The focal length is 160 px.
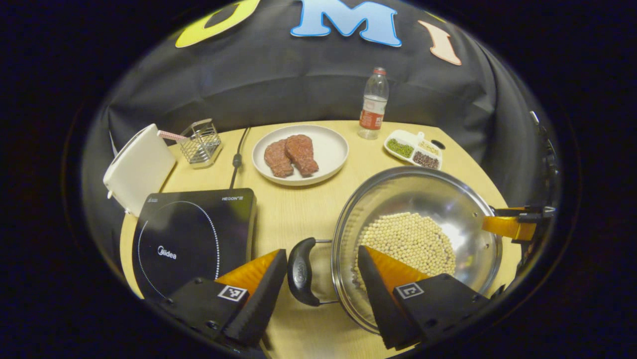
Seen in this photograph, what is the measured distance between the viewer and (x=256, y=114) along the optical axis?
0.450 m

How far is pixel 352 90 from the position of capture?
16.27 inches

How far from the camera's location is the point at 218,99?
36.7 cm

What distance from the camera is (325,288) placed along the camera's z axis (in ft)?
0.567

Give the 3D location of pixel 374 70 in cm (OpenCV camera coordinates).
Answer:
(13.9, -30.8, 28.0)

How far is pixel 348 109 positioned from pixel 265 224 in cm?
46.0

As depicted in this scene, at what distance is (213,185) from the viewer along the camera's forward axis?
0.303m

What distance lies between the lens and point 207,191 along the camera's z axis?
0.731ft

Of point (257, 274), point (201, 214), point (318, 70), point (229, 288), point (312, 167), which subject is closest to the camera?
point (229, 288)

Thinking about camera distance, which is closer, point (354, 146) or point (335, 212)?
point (335, 212)

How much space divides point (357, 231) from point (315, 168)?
0.163 meters

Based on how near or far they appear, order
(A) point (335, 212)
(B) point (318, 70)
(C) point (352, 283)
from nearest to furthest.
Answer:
(C) point (352, 283) < (A) point (335, 212) < (B) point (318, 70)

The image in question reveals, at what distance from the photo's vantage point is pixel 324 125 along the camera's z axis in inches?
18.63

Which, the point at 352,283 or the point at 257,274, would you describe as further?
the point at 352,283

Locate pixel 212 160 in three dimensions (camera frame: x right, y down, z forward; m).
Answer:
(-0.275, -0.061, 0.344)

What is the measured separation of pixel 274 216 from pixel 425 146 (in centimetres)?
44.4

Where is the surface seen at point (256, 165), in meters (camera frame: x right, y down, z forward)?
(-0.125, -0.037, 0.305)

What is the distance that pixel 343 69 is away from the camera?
351mm

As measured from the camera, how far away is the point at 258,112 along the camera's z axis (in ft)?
1.457

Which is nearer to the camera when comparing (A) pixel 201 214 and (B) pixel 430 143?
(A) pixel 201 214

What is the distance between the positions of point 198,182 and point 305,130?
1.045 ft

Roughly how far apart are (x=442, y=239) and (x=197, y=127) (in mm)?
646

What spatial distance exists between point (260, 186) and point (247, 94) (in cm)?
33.8
